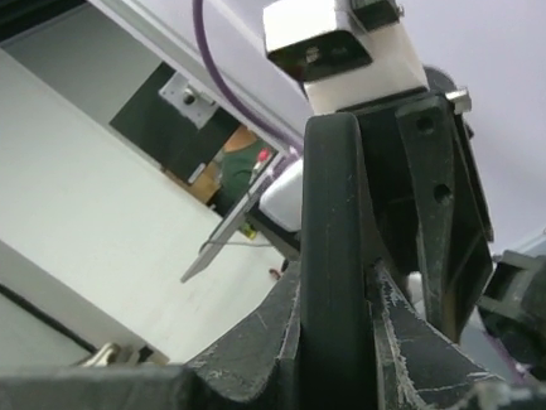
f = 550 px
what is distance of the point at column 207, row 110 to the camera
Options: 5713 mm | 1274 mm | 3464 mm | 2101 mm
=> 1274 mm
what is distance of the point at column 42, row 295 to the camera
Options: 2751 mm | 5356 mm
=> 2751 mm
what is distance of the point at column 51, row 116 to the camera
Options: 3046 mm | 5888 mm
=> 3046 mm
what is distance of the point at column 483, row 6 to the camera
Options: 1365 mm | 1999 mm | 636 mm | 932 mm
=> 636 mm
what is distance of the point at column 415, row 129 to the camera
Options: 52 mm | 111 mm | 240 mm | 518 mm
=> 240 mm
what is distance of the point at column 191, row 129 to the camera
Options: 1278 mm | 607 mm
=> 1278 mm
